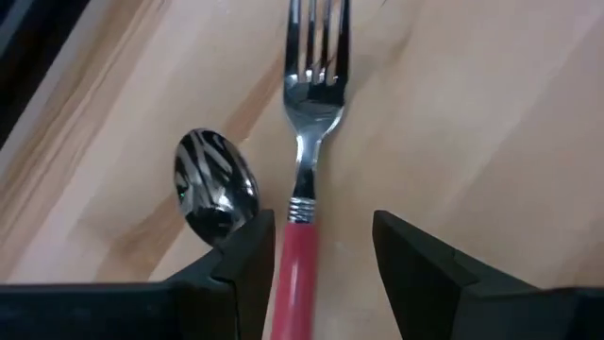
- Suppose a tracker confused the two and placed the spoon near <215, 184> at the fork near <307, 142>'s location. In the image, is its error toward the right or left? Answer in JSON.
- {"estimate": "right"}
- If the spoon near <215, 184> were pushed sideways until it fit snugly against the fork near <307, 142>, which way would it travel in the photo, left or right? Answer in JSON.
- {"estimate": "right"}
